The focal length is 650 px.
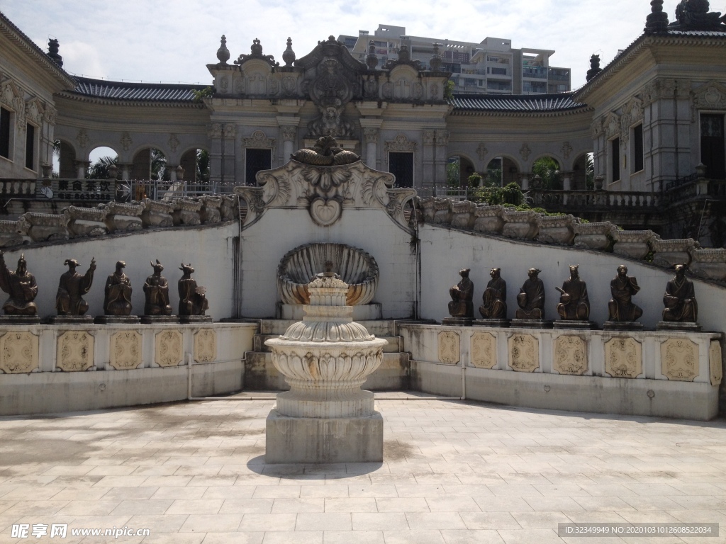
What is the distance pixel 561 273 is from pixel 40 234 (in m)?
10.2

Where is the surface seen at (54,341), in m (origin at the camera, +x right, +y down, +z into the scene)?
(-5.03, 1.13, 10.55)

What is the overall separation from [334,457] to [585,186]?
3131 cm

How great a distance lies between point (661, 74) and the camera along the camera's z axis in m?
24.6

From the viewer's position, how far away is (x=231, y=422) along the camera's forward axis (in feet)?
31.9

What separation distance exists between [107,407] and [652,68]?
2322 cm

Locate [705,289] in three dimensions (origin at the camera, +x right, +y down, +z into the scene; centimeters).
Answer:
(585, 30, 1104)

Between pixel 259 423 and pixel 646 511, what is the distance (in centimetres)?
562

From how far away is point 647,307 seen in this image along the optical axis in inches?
468

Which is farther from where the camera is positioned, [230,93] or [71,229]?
[230,93]

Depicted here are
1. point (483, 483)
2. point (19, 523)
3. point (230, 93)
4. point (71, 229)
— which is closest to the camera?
point (19, 523)

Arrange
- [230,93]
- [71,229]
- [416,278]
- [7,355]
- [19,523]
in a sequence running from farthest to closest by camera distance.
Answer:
1. [230,93]
2. [416,278]
3. [71,229]
4. [7,355]
5. [19,523]

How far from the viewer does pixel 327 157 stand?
15156 millimetres

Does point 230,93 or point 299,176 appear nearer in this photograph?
point 299,176

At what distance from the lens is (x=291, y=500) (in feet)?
19.6

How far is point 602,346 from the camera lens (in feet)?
35.9

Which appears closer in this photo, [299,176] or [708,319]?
[708,319]

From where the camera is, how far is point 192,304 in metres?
12.5

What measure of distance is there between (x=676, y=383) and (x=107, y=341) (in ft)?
30.7

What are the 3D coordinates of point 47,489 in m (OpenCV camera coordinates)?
(-3.04, 2.10, 6.24)

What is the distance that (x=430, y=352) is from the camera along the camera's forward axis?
13.0 metres

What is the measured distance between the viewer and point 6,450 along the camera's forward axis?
7.84 meters

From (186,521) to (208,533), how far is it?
36 centimetres
